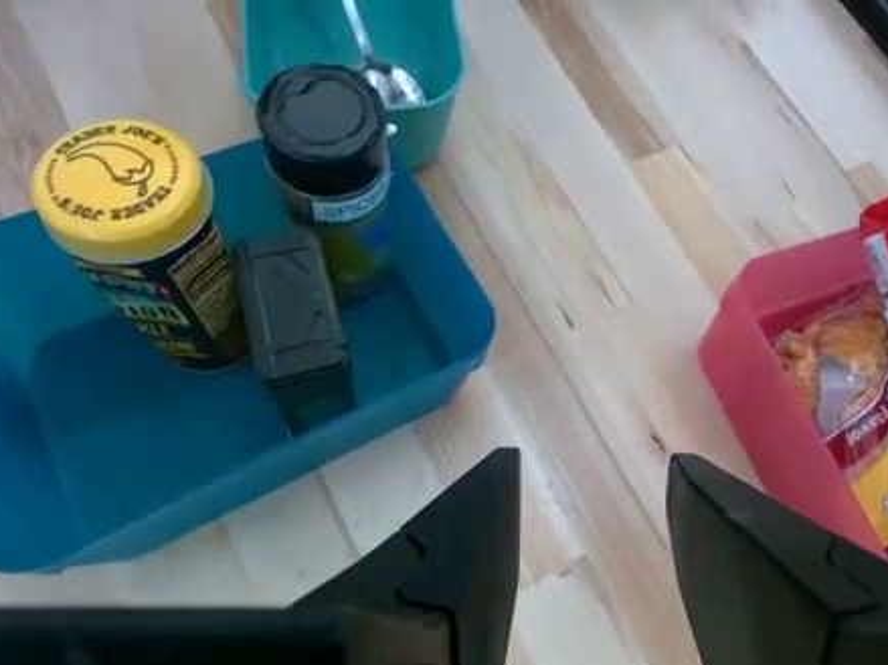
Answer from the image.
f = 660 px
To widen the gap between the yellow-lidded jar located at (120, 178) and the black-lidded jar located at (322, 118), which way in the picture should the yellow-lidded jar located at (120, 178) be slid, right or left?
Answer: left
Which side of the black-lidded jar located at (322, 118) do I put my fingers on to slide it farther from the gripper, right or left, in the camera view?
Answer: right
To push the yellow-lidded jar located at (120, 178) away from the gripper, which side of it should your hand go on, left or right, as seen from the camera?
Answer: right
